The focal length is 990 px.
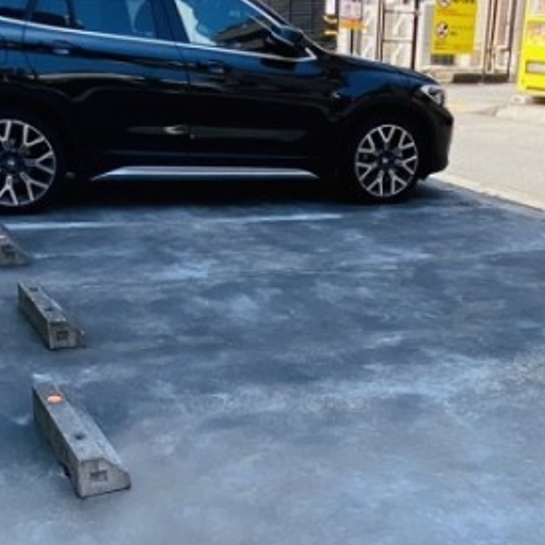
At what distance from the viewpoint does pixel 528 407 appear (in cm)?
381

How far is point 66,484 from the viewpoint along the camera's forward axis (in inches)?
123

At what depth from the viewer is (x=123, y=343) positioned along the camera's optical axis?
14.4 feet

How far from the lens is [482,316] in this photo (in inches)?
195

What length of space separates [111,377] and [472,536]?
172 centimetres

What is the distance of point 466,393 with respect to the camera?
394cm

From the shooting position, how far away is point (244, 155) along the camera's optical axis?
7131mm

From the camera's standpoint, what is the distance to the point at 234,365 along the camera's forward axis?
4188 mm

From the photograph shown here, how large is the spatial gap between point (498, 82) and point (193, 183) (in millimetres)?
12906

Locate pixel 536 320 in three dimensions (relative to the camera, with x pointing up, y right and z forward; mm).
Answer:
(-239, 1325, 4899)

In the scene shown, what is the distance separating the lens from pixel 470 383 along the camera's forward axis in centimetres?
405

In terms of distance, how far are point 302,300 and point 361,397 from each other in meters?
1.31

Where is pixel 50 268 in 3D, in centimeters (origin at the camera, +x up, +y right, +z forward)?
(1, -121, 554)

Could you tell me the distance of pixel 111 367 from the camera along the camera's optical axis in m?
4.11

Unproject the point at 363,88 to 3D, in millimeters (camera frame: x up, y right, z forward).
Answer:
(1321, 665, 7237)

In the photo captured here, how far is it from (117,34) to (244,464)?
424cm

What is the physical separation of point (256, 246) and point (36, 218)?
60.5 inches

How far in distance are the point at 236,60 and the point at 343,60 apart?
0.84 m
